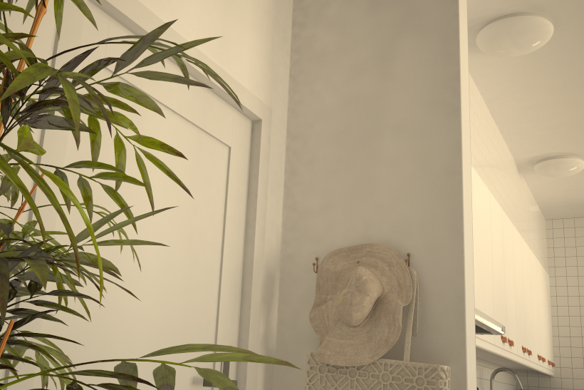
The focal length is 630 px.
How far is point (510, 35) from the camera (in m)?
3.08
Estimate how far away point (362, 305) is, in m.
1.86
